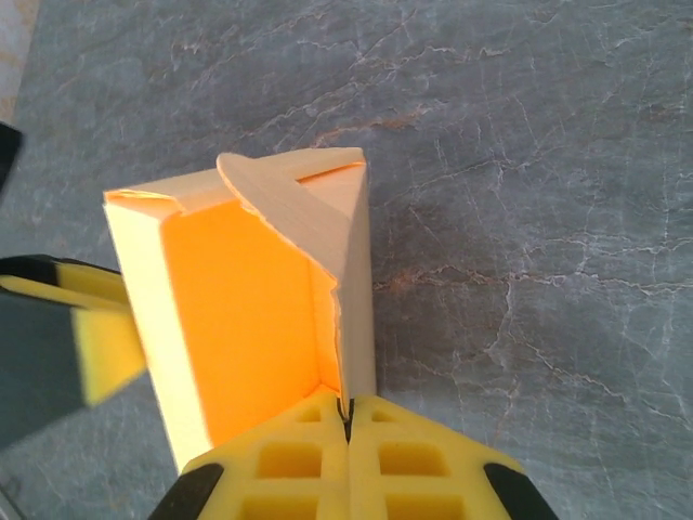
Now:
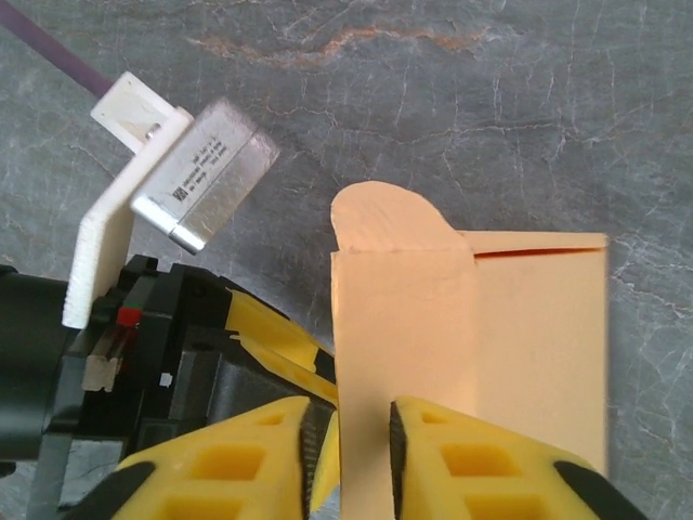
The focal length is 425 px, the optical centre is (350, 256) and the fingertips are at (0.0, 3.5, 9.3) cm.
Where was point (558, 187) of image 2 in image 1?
[508, 210]
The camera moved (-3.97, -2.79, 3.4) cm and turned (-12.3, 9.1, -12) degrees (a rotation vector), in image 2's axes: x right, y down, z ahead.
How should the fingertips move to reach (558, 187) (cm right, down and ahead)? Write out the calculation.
In image 1: (508, 210)
Lens distortion: small
Without the rotation = (508, 210) rotated by (12.3, -9.1, 12) degrees = (455, 146)
Shift in x = 455 - 558 = -103 px
Pixels from centre = 455 - 350 = 105 px
Depth = (focal length · move right - pixels from centre · move ahead) / shift = (425 · (-3.97) - 105 · 3.4) / (-103) = (-1687.25 - 357) / (-103) = -2044.25 / (-103) = 19.8 cm
Right of the camera = (x - centre x) · depth / focal length = (558 - 350) · 19.8 / 425 = 9.7 cm
Down from the camera = (y - centre y) · depth / focal length = (187 - 256) · 19.8 / 425 = -3.2 cm
From the fingertips = (right, down, depth) - fingertips = (9.7, -3.2, 19.8) - (0.0, 3.5, 9.3) = (9.7, -6.7, 10.5) cm
Between the fingers? no
